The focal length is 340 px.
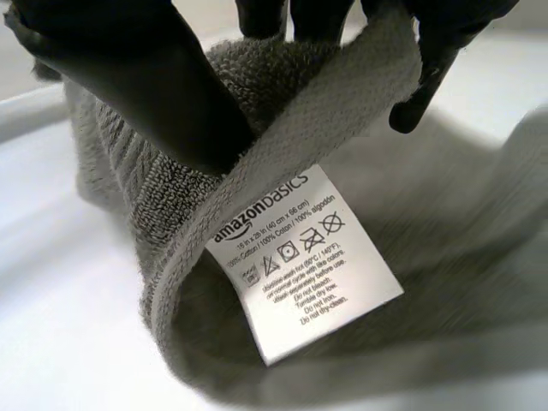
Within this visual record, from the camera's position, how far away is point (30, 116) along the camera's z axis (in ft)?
2.083

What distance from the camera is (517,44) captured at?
53.1cm

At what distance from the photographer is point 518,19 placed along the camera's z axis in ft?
1.803

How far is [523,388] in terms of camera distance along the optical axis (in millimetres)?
232

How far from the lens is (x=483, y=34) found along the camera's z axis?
580 mm

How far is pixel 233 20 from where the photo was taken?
0.895 metres
